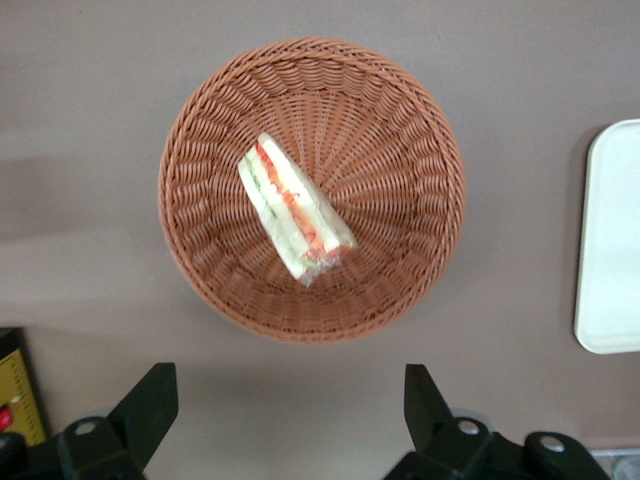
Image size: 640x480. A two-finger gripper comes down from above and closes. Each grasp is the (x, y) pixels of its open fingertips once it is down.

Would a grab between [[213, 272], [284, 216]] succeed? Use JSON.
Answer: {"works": false, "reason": "finger_hits_object"}

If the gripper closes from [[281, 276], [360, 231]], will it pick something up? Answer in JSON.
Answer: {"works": true}

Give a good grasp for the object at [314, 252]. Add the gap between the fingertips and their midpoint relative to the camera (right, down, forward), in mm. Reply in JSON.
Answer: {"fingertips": [[259, 255], [338, 191]], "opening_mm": 88, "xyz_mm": [-21, -18, 329]}

